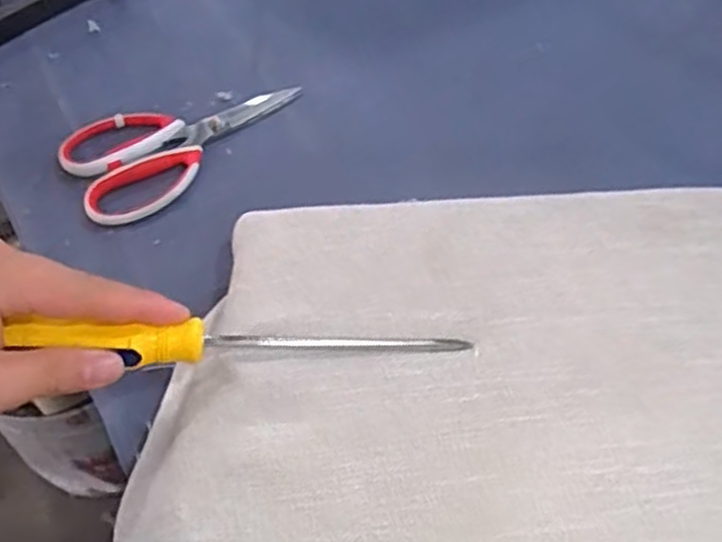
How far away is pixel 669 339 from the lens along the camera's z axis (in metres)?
0.439

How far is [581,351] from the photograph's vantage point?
43.1 cm

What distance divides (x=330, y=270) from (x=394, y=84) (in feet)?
0.796

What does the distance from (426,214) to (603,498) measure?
18.6cm

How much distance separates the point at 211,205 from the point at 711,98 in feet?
1.398

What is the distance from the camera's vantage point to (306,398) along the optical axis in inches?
15.85

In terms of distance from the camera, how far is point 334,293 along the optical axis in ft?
1.434

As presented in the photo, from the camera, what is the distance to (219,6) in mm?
685

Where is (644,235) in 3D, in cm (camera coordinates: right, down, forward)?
(17.4, -2.3, 47.9)

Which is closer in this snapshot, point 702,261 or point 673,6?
point 702,261

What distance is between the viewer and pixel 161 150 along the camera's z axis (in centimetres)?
57.6

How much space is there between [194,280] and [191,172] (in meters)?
0.088

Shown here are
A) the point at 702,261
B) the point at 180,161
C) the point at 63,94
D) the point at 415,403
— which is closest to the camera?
the point at 415,403

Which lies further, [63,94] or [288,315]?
[63,94]

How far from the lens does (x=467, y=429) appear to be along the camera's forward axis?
402 mm

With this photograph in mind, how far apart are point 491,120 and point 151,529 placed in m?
0.408

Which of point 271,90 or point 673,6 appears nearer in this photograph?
point 271,90

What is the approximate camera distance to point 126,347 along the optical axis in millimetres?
382

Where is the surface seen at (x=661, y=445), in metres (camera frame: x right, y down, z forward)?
(0.151, 0.087, 0.404)

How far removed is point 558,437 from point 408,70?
348mm

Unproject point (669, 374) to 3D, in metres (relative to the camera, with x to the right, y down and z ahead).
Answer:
(0.165, 0.054, 0.427)

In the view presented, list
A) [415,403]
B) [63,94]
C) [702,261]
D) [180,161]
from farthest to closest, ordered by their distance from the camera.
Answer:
[63,94] → [180,161] → [702,261] → [415,403]

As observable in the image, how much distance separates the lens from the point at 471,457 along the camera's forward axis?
1.293 feet
